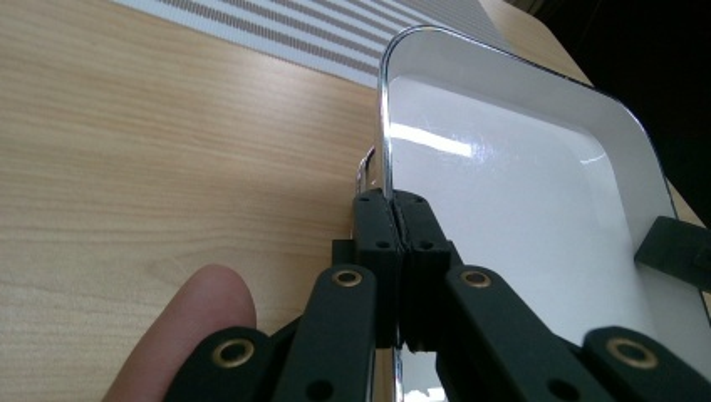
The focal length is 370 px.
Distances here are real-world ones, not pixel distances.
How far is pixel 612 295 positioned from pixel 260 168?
16.9 cm

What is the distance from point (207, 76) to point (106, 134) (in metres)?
0.057

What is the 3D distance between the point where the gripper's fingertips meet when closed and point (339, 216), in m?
0.050

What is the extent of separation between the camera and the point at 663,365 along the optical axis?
5.3cm

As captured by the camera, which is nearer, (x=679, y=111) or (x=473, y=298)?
(x=473, y=298)

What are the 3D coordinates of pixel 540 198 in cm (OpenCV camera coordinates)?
(8.9, -0.1, 17.4)

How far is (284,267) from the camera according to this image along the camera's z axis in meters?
0.135

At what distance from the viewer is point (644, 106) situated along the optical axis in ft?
3.495

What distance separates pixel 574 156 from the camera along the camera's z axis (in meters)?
0.191

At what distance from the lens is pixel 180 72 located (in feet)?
0.543

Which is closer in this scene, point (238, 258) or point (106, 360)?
point (106, 360)

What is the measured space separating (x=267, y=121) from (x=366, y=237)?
0.112 meters

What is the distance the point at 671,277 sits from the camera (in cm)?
16.5

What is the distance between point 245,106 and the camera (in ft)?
0.565

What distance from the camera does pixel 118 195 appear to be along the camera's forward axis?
0.122 metres

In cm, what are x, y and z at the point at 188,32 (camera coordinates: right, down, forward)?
(-8.5, -8.6, 18.4)

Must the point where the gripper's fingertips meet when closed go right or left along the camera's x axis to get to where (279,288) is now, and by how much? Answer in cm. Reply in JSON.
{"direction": "left", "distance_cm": 3.7}

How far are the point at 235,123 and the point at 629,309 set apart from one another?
199 millimetres

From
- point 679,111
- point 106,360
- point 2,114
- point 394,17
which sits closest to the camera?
point 106,360

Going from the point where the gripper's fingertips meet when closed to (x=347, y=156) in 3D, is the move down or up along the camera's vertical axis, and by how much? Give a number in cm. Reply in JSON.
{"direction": "up", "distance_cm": 3.0}

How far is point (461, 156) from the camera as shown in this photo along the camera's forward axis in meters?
0.167

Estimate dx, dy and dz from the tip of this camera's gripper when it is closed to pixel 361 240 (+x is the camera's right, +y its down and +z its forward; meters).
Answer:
(-0.008, 0.001, -0.034)

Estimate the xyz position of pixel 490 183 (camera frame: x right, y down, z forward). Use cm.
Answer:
(6.2, -0.8, 16.7)

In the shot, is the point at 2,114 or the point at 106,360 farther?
the point at 2,114

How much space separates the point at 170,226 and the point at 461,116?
136 mm

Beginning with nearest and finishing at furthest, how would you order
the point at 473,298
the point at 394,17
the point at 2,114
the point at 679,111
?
1. the point at 473,298
2. the point at 2,114
3. the point at 394,17
4. the point at 679,111

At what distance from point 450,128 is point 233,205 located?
0.103 m
